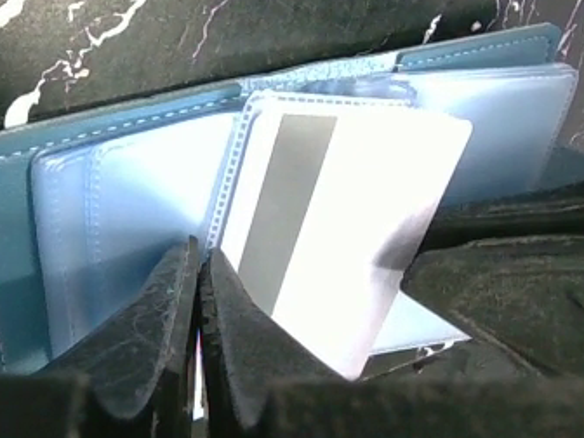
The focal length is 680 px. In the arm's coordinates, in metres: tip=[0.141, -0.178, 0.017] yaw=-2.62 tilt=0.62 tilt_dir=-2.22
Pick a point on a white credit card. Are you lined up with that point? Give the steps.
White credit card: pixel (343, 178)
Going straight down, the gripper lands at: (179, 240)
Offset right in the image: about 0.032 m
Offset up in the image: about 0.016 m
Image right, in the arm's axes = (cos(yaw), sin(yaw)) = (cos(-2.62), sin(-2.62)) = (-0.867, -0.498)
Image up, in the arm's axes = (-sin(yaw), cos(yaw)) = (0.498, -0.867)
Move = offset right * image right + offset up * image up = 0.032 * (-0.867, -0.498) + 0.016 * (0.498, -0.867) = (-0.020, -0.030) m
Target = tip + move = (0.141, -0.178) + (-0.020, -0.030) = (0.121, -0.208) m
Distance to move = sqrt((-0.020)^2 + (-0.030)^2) = 0.036 m
Lined up (within 0.02 m)? 0.036 >= 0.02, so no
